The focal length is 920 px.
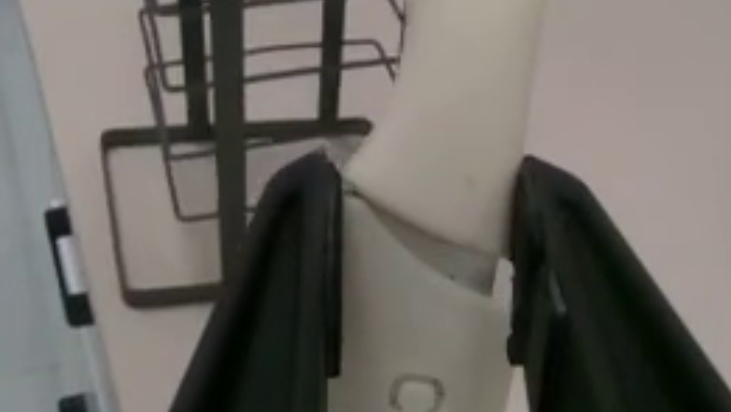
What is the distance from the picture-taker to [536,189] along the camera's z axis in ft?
0.364

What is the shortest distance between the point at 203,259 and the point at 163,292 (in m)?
0.027

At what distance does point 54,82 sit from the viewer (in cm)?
51.7

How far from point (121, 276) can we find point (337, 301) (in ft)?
1.074

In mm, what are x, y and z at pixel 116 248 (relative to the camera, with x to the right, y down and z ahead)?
(-118, 20, 433)

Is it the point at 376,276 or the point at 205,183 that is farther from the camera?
the point at 205,183

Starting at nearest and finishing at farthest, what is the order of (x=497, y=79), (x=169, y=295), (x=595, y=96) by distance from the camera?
1. (x=497, y=79)
2. (x=169, y=295)
3. (x=595, y=96)

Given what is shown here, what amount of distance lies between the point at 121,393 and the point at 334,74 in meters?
0.204

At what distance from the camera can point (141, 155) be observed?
47.9 centimetres

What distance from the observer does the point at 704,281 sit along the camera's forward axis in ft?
1.506

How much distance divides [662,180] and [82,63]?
0.337 metres

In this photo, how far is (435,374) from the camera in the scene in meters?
0.121

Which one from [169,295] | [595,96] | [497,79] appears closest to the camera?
[497,79]

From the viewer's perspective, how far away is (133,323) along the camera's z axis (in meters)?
0.407

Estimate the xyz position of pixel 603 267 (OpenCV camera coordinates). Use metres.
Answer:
(0.026, 0.007, 0.101)

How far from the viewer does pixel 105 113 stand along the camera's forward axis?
1.647ft

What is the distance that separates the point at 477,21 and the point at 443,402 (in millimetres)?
51

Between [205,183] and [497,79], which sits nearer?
[497,79]

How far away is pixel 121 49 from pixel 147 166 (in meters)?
0.105

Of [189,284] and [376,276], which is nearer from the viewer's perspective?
[376,276]

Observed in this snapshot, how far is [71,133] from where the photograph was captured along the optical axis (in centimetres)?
48.9

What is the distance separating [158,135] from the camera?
0.486 metres

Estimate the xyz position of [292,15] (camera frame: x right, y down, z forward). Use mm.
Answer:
(-47, -121, 584)
